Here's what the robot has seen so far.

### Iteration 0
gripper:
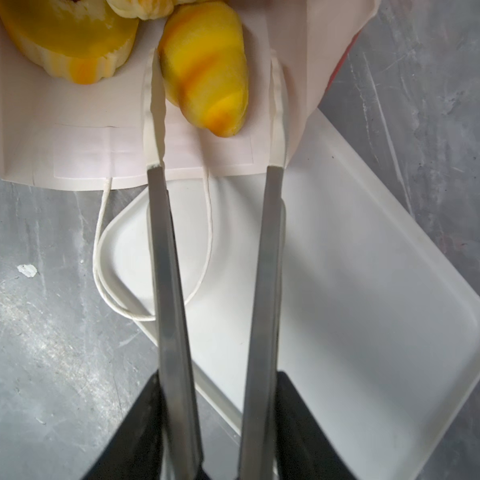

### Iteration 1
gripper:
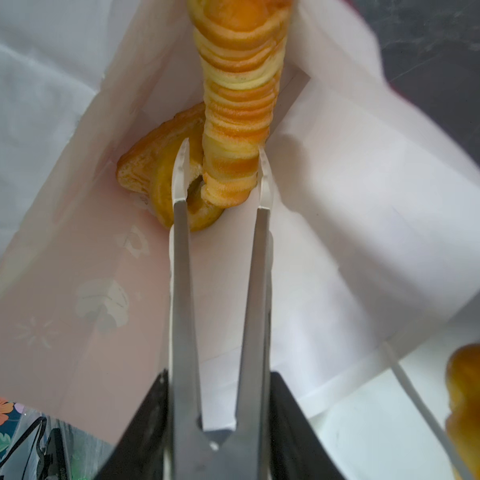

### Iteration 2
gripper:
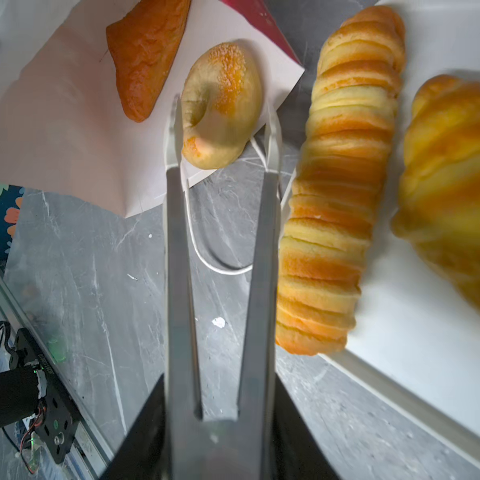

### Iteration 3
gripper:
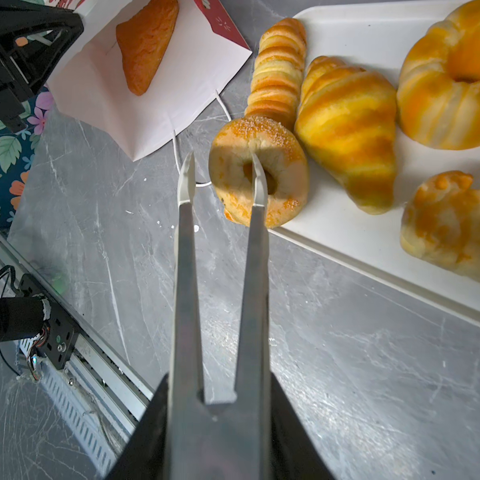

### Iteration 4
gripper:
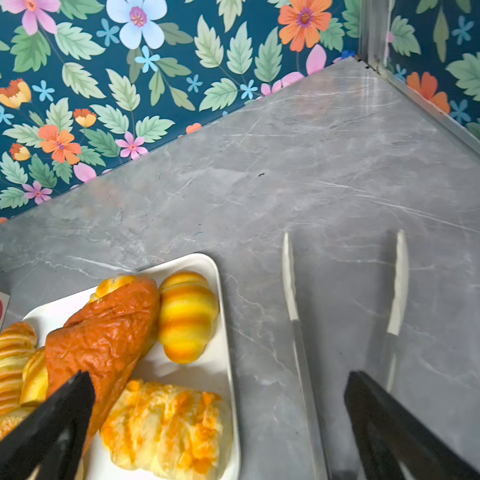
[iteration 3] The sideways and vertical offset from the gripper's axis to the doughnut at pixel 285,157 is 5.9cm to the right and 3.9cm up.
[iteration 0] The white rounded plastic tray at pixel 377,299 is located 20.1cm from the end effector's fingertips.
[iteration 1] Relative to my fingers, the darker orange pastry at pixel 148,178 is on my left.
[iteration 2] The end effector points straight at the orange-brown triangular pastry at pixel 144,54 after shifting 7.2cm to the left and 11.6cm up.
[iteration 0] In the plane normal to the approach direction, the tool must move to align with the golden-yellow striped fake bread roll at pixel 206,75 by 0.5cm to the left and 9.4cm up.
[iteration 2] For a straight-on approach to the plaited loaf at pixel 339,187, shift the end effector 7.2cm to the right and 3.9cm up.
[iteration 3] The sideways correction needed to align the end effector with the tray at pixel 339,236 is 11.3cm to the right.
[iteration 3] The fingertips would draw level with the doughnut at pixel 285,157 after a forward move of 16.2cm.
